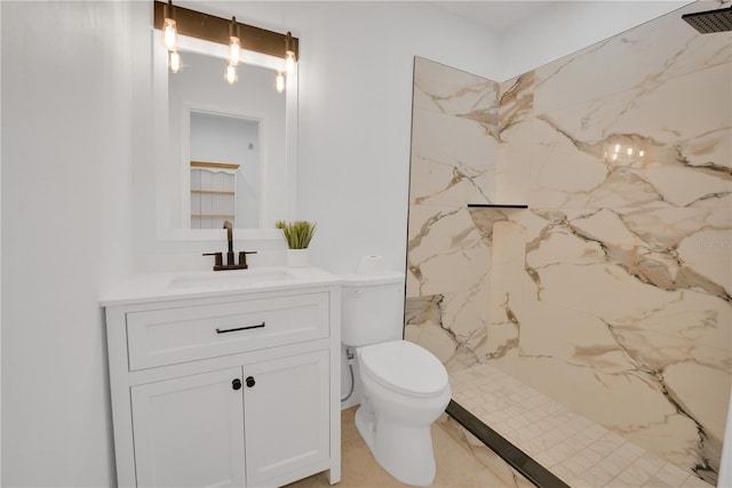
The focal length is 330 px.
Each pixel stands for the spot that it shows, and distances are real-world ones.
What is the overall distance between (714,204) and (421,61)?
165 cm

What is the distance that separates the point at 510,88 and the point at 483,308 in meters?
1.61

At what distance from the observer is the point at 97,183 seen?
3.28ft

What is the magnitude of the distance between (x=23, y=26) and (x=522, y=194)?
2.39m

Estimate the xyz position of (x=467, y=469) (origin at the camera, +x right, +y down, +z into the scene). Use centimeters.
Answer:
(48, 106, 154)

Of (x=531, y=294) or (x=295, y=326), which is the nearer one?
(x=295, y=326)

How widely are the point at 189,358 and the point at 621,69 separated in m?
2.46

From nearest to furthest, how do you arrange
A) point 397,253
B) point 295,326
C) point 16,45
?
point 16,45
point 295,326
point 397,253

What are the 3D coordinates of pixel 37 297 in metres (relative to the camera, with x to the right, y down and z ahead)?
(-0.63, 0.10, 0.62)

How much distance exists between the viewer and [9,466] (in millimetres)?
504

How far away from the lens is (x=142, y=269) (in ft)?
4.74

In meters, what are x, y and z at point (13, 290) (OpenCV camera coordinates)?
(-0.58, 0.08, 0.54)

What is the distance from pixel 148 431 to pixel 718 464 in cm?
233

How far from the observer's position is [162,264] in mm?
1478

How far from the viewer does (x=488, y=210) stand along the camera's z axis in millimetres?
2428

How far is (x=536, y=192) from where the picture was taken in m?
2.17

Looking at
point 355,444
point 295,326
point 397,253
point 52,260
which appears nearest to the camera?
point 52,260

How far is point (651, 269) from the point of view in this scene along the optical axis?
1.64 metres

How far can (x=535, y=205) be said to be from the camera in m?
2.18

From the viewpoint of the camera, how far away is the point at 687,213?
4.95ft

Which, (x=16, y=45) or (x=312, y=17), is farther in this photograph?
(x=312, y=17)

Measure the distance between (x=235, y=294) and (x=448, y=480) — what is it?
49.6 inches
